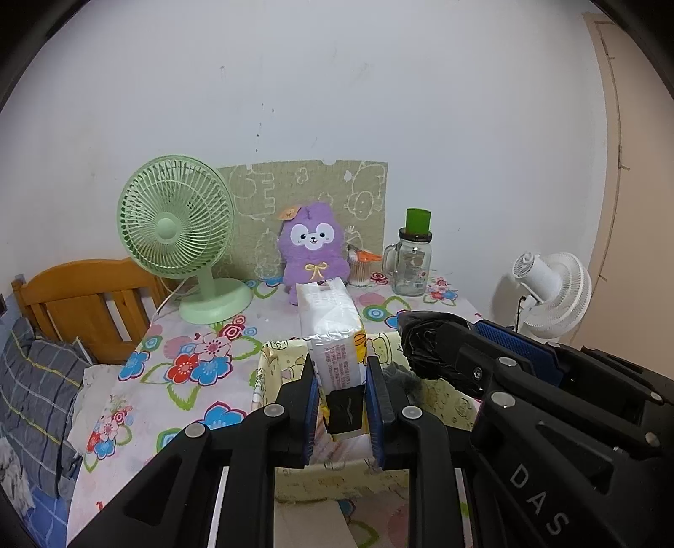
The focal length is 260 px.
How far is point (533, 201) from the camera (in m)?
0.64
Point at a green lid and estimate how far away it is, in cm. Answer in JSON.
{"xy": [417, 221], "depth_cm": 49.2}
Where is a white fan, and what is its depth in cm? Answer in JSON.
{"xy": [558, 282], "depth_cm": 56.9}
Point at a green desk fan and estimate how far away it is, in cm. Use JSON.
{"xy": [176, 208], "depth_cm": 31.7}
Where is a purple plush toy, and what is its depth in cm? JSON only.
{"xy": [312, 238], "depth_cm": 51.7}
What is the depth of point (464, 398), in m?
0.20
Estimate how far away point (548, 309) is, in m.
0.59
